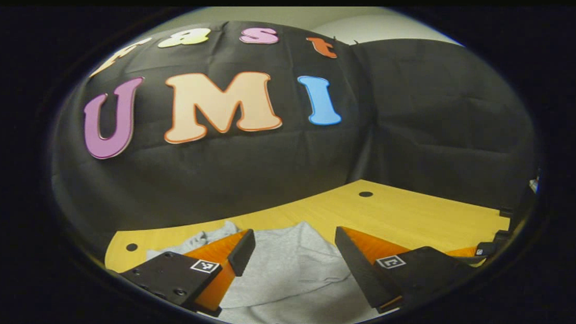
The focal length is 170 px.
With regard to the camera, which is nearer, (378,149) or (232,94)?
(232,94)

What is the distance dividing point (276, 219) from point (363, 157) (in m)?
0.515

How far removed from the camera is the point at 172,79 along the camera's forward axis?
37.6cm

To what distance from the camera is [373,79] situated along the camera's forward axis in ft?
2.339

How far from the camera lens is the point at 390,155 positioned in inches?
29.00

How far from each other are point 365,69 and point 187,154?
95.6 cm

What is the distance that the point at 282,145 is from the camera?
1.740 ft

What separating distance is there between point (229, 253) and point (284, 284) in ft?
0.771

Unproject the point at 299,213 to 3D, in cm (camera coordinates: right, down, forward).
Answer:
(3.7, 19.0, 51.8)

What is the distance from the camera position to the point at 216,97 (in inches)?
17.63

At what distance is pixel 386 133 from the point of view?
733 mm

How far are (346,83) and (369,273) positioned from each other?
76.9 centimetres

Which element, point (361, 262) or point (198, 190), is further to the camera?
point (198, 190)

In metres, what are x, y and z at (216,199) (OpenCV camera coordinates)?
(-0.229, 0.134, 0.484)

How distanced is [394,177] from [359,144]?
299mm

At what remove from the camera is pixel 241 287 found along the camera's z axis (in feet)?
0.714

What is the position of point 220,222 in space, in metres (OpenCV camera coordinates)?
(-0.228, 0.226, 0.488)

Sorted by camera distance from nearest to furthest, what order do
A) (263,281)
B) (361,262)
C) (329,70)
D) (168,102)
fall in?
1. (361,262)
2. (263,281)
3. (168,102)
4. (329,70)

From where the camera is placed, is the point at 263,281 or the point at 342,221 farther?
the point at 342,221

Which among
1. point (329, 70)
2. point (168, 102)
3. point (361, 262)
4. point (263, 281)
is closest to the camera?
point (361, 262)

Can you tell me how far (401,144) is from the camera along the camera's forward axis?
69.4cm

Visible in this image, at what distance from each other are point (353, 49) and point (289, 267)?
1075 mm

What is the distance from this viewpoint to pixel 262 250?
350 mm
